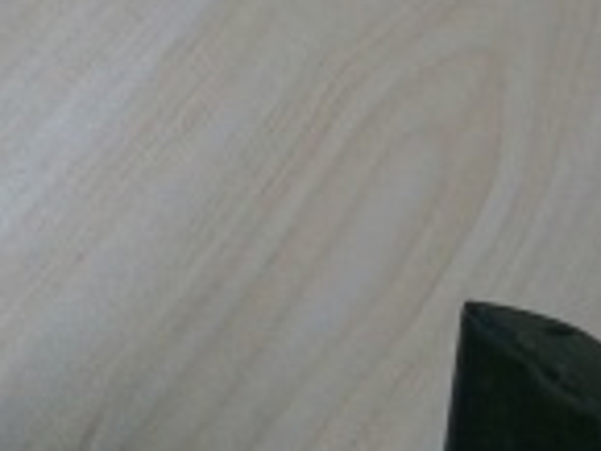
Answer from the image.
- I'd like the distance from the camera to pixel (225,88).
1) 75.3 cm
2) 36.9 cm
3) 18.1 cm
4) 8.9 cm
- 3
- Which is closer to the camera if you compare pixel (35,43) and pixel (80,395)?
1) pixel (80,395)
2) pixel (35,43)
- 1
- Please verify whether the lens is less than 33 cm from pixel (412,378).
1) No
2) Yes
- 2
- Could you estimate how far pixel (68,275) is from the camera?
1) 15.4 cm
2) 43.3 cm
3) 25.8 cm
4) 9.2 cm
- 1
- In this image, is pixel (6,155) over 10 cm away from the camera?
1) No
2) Yes
- 2
- What distance separates pixel (296,155) from the camera?
1) 18.0 cm
2) 5.2 cm
3) 33.4 cm
4) 9.7 cm
- 1
